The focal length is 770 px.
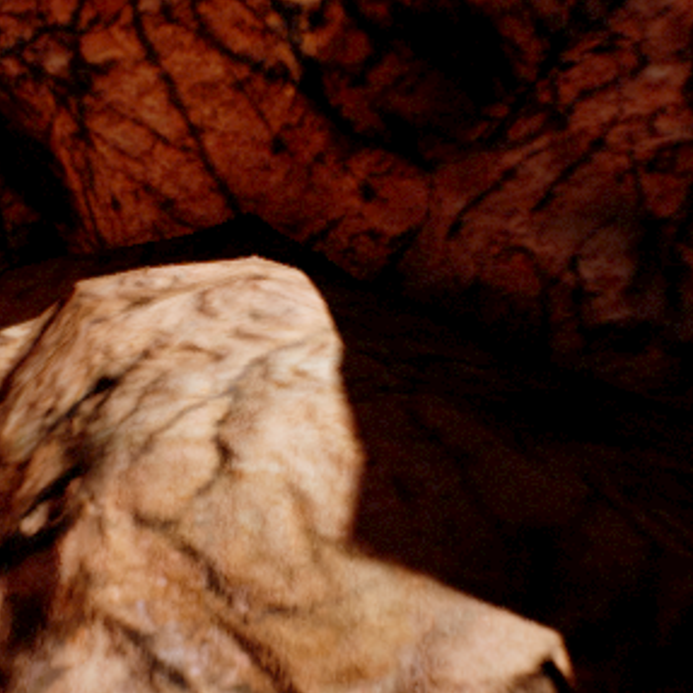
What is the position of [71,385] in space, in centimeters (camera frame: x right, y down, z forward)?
(-243, 36, 661)

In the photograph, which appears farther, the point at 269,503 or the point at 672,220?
the point at 672,220

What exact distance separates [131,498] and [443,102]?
19.9 feet

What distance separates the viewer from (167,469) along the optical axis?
5.37 m

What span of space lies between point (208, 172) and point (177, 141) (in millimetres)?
498

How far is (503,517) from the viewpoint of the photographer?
4.82 meters

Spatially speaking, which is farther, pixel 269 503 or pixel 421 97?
pixel 421 97

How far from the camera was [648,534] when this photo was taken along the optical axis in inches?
187

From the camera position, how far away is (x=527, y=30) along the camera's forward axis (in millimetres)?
8475

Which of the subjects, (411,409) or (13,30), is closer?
(411,409)

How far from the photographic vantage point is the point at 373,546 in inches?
189

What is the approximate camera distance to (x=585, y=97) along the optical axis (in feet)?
26.0

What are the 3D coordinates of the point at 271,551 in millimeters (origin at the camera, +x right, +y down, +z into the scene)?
(-494, 1340, 4873)

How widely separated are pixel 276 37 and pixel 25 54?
311cm

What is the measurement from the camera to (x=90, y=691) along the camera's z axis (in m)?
4.38

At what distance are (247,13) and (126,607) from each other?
622 centimetres

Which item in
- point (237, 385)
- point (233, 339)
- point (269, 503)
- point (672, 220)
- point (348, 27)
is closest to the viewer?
point (269, 503)

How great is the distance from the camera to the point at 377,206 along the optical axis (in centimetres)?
874

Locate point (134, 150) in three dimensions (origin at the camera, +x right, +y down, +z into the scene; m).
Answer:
(-2.55, -2.28, 9.21)

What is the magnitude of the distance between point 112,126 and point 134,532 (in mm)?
5750

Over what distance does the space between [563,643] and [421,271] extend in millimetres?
4945

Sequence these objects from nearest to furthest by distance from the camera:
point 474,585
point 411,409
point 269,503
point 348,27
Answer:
point 474,585
point 269,503
point 411,409
point 348,27

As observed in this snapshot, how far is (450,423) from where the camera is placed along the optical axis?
214 inches
